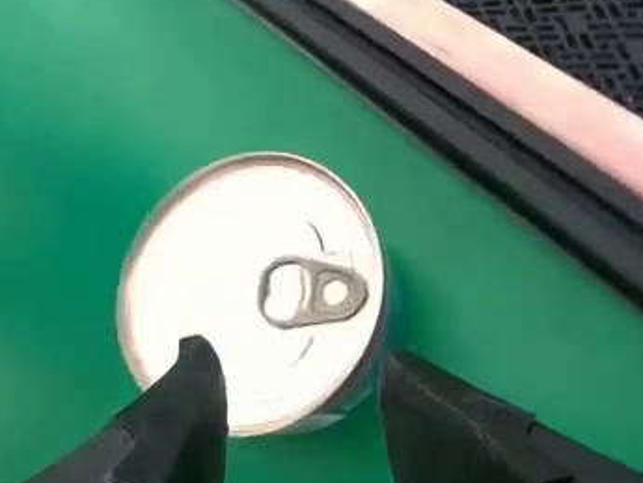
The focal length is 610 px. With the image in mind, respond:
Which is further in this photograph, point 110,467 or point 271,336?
point 271,336

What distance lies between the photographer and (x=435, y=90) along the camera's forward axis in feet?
0.740

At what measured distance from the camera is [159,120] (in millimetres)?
286

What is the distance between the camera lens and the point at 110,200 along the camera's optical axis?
27.9cm

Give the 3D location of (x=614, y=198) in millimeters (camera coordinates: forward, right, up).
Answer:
(189, 84, 12)

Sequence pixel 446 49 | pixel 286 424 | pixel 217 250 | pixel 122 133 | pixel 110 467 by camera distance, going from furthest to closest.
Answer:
pixel 122 133 > pixel 446 49 > pixel 217 250 > pixel 286 424 > pixel 110 467

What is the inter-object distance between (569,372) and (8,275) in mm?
250

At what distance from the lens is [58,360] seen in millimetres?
257

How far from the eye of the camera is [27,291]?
27.8 cm

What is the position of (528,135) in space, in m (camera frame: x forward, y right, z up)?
(0.205, 0.065, 0.034)

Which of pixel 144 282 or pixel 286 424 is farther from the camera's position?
pixel 144 282

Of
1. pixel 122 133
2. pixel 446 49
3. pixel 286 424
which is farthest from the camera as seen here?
pixel 122 133

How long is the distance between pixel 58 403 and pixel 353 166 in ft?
0.525

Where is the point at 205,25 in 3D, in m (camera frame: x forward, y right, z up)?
(0.296, -0.057, 0.105)

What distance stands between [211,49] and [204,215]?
122 millimetres

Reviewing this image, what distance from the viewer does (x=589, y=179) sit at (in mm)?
193

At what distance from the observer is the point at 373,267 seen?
17.5cm

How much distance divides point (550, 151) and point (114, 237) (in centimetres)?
18.1

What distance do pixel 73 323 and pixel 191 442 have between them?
214 mm

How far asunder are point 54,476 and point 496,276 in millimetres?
169

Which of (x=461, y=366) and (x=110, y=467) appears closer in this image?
(x=110, y=467)

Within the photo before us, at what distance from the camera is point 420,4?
25.2cm

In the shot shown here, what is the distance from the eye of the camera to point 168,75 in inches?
11.54
